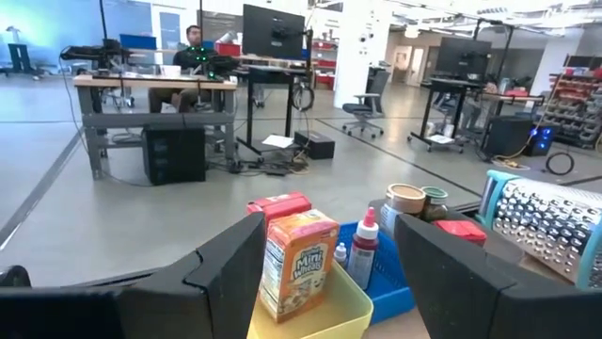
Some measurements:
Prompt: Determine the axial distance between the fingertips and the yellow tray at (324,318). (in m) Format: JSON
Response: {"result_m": 0.191}

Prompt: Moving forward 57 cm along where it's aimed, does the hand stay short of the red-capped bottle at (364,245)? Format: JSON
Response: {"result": false}

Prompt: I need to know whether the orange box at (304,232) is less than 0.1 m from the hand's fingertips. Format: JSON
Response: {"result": false}

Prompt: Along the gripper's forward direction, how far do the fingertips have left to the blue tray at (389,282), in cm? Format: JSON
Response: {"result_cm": 26.2}

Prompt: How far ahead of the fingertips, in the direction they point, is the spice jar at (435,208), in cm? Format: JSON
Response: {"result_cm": 34.0}

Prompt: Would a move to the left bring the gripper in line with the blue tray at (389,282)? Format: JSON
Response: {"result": false}

